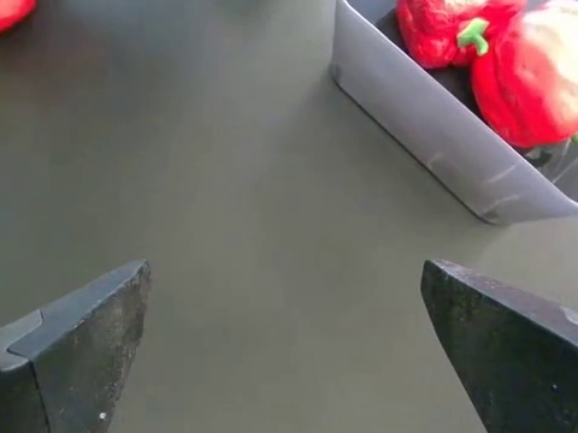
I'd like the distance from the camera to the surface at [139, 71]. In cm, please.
Approx. 31.8 centimeters
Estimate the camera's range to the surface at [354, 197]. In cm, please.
Approx. 30.8 centimeters
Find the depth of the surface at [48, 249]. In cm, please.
Approx. 28.1 centimeters
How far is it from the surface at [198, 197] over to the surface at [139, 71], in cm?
Approx. 12.1 centimeters
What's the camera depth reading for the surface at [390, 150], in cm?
Approx. 31.3 centimeters
